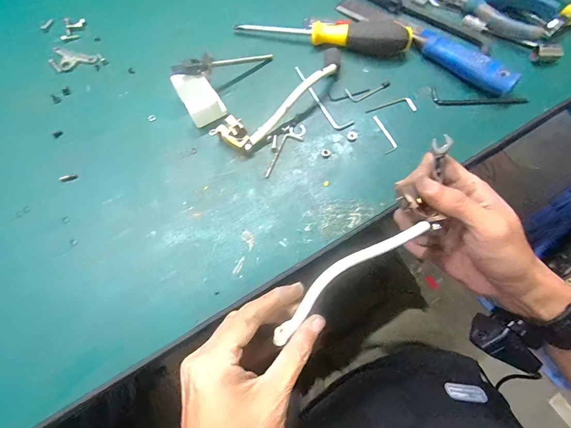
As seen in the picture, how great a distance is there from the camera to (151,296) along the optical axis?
0.954ft

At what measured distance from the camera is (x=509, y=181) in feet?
3.764

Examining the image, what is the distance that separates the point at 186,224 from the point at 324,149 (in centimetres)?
16.2

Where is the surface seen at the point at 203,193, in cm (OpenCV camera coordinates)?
(-8.4, -2.1, 32.1)

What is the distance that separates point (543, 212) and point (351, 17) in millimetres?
1031

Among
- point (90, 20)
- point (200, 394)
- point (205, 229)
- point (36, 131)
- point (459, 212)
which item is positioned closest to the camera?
point (200, 394)

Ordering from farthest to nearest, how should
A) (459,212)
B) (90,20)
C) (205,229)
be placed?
(90,20) → (205,229) → (459,212)

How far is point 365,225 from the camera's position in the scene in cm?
31.1

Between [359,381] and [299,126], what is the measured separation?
1.182ft

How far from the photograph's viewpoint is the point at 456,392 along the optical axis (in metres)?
0.387

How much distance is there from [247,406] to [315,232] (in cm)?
15.9

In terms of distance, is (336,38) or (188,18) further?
(188,18)

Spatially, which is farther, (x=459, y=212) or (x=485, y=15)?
(x=485, y=15)

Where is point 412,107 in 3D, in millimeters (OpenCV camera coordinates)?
(142, -120, 354)

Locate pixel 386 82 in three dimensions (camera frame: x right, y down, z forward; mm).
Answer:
(116, -150, 360)

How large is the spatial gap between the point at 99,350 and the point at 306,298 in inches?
8.07

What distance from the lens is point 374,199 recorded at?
319mm

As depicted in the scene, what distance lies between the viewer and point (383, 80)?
14.34 inches

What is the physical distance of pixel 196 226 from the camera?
0.310m

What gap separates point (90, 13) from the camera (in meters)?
0.402

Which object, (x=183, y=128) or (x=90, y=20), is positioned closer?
(x=183, y=128)

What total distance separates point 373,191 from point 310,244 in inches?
3.42

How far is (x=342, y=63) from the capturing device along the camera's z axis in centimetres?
37.2
